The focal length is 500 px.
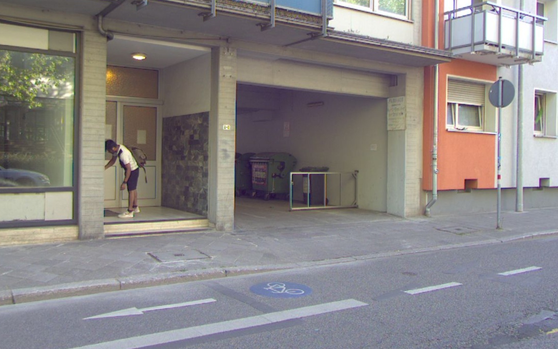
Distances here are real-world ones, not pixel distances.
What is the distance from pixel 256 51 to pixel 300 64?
4.78ft

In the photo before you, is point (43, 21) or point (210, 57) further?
point (210, 57)

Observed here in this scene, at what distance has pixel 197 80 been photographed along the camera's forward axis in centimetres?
983

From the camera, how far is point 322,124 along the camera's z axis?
15.0m

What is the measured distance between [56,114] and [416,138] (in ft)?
28.0

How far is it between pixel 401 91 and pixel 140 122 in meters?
6.32

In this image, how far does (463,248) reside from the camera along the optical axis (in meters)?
9.07

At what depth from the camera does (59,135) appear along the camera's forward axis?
8.32 metres

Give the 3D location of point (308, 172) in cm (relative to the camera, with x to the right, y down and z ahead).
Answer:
(80, -7, 1446)

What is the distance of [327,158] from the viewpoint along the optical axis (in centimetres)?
1485

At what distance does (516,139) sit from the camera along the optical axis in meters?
14.8

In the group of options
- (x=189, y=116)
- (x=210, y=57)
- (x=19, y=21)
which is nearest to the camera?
(x=19, y=21)

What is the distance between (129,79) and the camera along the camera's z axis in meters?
10.8

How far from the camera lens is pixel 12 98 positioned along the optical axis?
13.6 m

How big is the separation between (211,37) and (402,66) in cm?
531

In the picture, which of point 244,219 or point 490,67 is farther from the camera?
point 490,67

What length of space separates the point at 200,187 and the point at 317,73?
390 centimetres

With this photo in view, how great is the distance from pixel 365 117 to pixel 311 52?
3.58 meters

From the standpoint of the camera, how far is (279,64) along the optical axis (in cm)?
1084

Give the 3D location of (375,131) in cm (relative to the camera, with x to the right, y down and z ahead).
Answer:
(248, -108, 1342)

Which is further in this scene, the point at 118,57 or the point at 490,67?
the point at 490,67

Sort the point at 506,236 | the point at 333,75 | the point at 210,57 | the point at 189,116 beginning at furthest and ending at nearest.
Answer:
1. the point at 333,75
2. the point at 506,236
3. the point at 189,116
4. the point at 210,57

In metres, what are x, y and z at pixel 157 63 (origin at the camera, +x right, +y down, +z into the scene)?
(-2.79, -2.44, 11.16)
